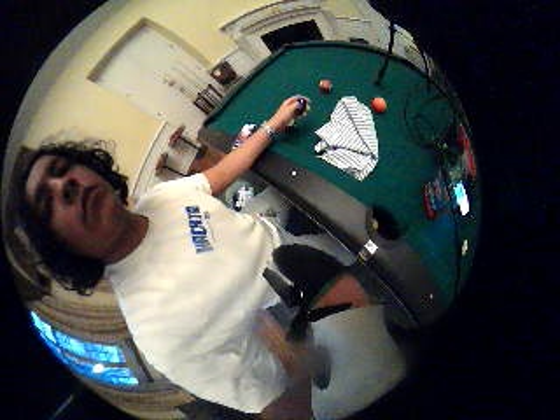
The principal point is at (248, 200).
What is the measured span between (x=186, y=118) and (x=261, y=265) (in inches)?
119.29

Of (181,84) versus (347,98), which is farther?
(181,84)

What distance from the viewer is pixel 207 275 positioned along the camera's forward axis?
0.854 ft

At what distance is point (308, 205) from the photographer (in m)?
0.360

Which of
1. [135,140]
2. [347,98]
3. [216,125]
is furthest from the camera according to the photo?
[135,140]

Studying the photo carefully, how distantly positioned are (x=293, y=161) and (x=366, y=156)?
23.4 cm

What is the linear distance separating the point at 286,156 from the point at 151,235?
1.515 feet

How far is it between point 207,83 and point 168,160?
1816mm

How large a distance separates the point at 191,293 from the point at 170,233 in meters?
0.140

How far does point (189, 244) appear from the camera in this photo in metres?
0.288

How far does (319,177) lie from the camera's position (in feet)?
1.185

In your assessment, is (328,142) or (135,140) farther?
(135,140)

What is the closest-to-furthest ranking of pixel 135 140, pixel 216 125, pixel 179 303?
pixel 179 303, pixel 216 125, pixel 135 140

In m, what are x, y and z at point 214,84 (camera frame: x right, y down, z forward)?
(-0.711, -2.442, 2.223)

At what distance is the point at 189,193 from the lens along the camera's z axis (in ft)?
1.312

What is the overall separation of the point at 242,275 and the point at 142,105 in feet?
10.192

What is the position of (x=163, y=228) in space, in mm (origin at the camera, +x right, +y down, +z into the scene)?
(-199, 65, 282)

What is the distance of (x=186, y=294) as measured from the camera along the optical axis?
217mm

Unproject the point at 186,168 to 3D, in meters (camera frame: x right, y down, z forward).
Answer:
(-1.217, -0.634, 2.486)

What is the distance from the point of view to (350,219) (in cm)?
28.6

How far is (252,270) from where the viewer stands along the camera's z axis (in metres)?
0.337

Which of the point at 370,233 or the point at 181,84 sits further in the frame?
the point at 181,84

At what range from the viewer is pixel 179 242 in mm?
278
